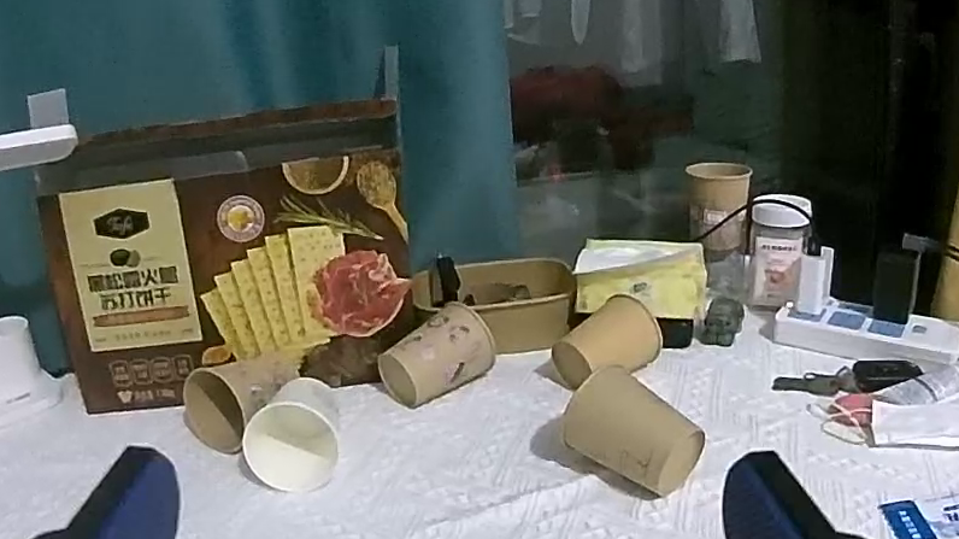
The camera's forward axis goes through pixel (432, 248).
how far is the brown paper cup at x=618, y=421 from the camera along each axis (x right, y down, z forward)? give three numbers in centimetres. (11.7, 11.8, 48.1)
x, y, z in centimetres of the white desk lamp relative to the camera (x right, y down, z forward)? (-44.2, 13.7, 63.4)
